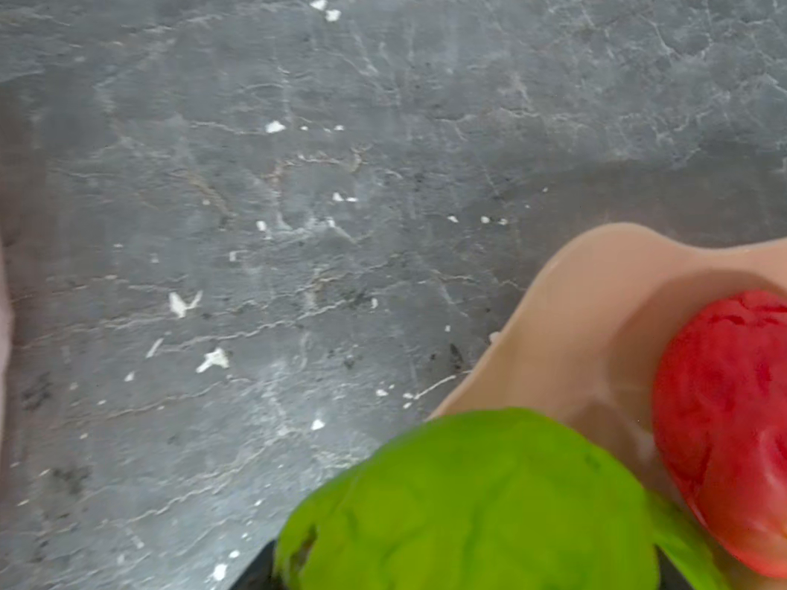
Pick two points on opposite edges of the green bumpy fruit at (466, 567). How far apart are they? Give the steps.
True span ≈ 5.6 cm
Opposite edges: (276, 567), (657, 567)
Span in the image = 657 - 276 = 381 px
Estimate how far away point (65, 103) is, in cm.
20.1
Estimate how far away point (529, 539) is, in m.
0.07
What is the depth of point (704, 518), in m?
0.14
